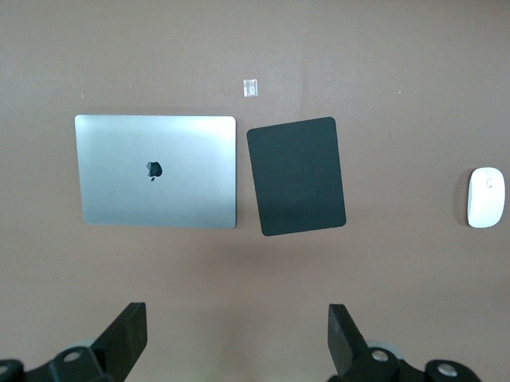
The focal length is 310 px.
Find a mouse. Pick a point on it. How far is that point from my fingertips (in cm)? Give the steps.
Where the fingertips would meet: pixel (238, 311), depth ≈ 16.4 cm
Mouse: pixel (486, 194), depth ≈ 55.2 cm
Ahead = object depth - fingertip depth = 55.2 - 16.4 = 38.8 cm
Right of the fingertips ≈ 42.3 cm
Down from the fingertips ≈ -6.2 cm
Distance = √(ahead² + right² + down²) = √(38.8² + 42.3² + (-6.2)²) = 57.7 cm
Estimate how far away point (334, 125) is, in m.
0.555
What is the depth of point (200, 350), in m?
0.659
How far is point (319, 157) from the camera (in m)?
0.567
